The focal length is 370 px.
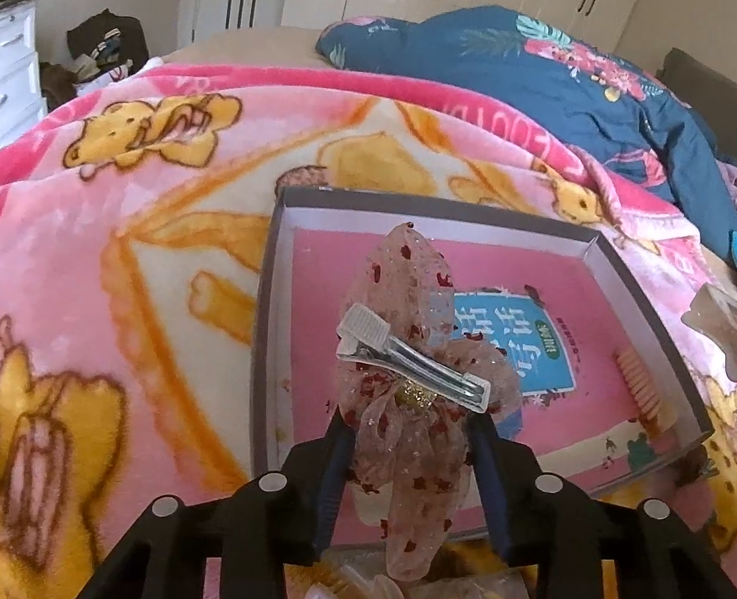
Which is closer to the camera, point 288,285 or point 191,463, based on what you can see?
point 191,463

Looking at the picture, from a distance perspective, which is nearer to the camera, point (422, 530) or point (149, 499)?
point (422, 530)

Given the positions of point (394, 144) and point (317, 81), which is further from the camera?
point (317, 81)

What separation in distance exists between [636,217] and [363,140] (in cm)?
38.3

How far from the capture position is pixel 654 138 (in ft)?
1.528

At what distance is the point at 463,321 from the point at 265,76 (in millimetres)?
476

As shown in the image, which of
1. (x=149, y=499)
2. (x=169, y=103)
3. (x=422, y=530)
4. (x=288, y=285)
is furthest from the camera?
(x=169, y=103)

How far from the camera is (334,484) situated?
0.085 m

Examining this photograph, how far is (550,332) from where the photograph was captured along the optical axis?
24.9 cm

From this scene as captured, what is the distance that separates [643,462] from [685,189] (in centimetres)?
58.6

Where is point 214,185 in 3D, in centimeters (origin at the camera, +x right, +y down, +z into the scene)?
(-14.0, -10.3, 30.0)

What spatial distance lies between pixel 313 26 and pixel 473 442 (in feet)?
8.676

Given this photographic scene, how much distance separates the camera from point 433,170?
0.388m

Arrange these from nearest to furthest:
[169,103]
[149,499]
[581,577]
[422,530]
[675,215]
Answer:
[581,577] < [422,530] < [149,499] < [169,103] < [675,215]

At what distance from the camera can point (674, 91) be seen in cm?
121.1

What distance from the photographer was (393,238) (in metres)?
0.133

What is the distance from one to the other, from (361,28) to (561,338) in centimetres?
74.7

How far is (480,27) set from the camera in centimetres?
48.6

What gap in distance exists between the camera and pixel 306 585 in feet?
0.406

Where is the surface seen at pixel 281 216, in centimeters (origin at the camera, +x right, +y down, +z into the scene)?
(-6.2, -5.9, 25.1)

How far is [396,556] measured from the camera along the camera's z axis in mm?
105

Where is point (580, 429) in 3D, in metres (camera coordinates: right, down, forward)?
(0.136, 0.084, 0.200)

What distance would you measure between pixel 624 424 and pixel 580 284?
0.144m
